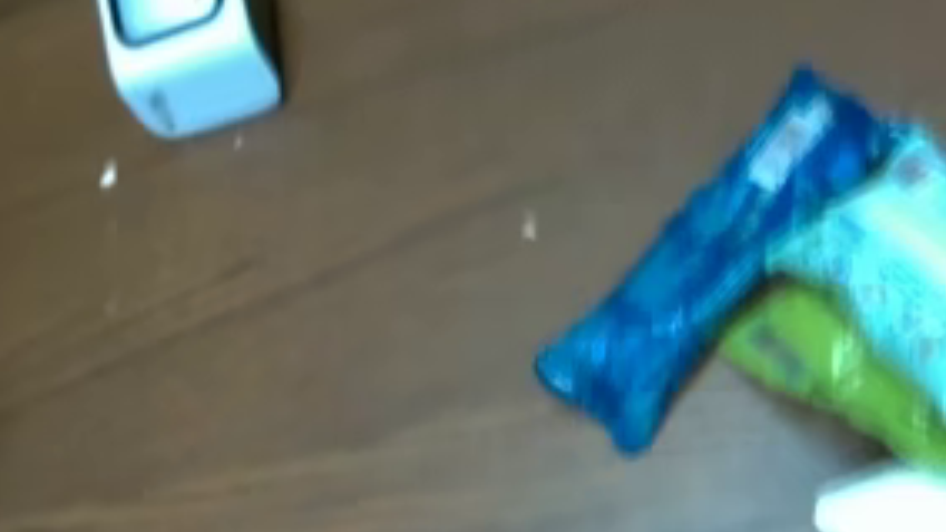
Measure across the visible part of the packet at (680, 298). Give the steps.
Actual size ≈ 18.5 cm
Edge pixels: (584, 410), (853, 98)
Size in the image = sqrt((853 - 584)^2 + (410 - 98)^2) = 412 px
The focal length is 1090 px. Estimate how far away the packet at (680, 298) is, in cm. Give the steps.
Distance = focal length * actual size / size in the image = 1090 * 18.5 / 412 = 48.9 cm
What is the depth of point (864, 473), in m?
0.45
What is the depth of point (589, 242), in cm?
53.4
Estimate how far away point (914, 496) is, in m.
0.41
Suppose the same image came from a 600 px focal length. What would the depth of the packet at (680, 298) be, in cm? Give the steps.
Distance = focal length * actual size / size in the image = 600 * 18.5 / 412 = 26.9 cm
